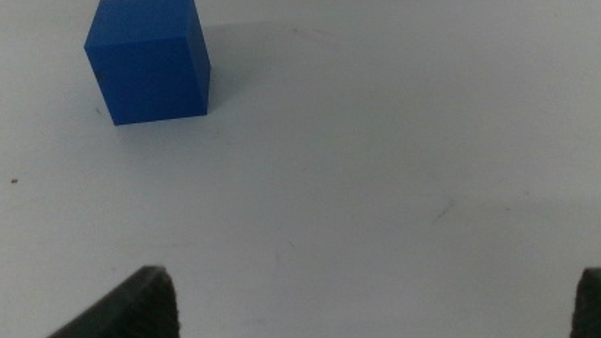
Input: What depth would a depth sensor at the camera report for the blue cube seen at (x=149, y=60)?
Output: about 34.4 centimeters
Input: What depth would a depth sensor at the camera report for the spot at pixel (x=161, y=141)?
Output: about 36.0 centimeters
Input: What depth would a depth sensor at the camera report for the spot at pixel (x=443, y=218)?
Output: about 29.8 centimeters
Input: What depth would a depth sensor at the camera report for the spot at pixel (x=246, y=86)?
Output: about 38.9 centimeters
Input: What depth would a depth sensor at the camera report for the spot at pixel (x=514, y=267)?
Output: about 27.5 centimeters
